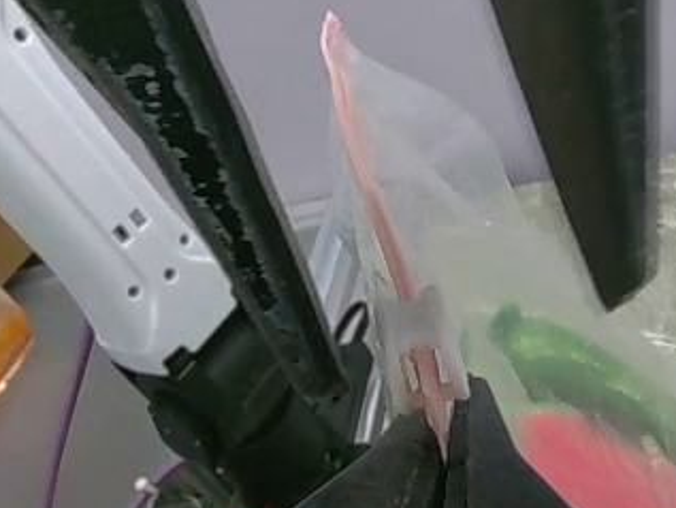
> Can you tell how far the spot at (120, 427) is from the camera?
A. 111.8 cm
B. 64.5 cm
B. 64.5 cm
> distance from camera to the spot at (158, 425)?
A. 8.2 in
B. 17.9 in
B. 17.9 in
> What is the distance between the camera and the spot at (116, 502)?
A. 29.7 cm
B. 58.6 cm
B. 58.6 cm
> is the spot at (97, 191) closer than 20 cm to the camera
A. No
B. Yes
A. No
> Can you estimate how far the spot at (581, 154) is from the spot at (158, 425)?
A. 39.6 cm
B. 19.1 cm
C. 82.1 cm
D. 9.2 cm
A. 39.6 cm
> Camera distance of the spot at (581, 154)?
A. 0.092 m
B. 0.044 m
A. 0.092 m
